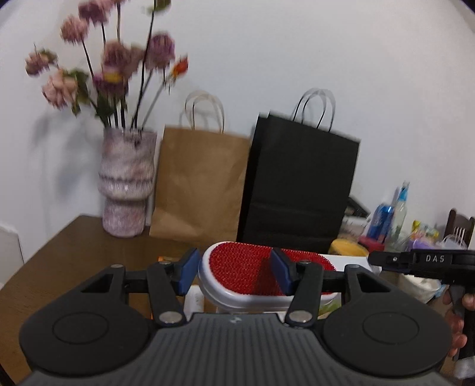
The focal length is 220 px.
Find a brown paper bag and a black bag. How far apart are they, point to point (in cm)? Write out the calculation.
Brown paper bag: at (202, 166), depth: about 49.5 cm
Black bag: at (300, 168), depth: about 48.1 cm
Difference in the image plane: about 22.2 cm
Depth difference = 49.5 - 48.1 = 1.4 cm
Total distance = sqrt(difference in the image plane^2 + depth difference^2) = sqrt(22.2^2 + 1.4^2) = 22.2 cm
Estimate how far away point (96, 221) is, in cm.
49.0
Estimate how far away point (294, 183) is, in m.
0.486
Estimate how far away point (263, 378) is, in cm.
3.7
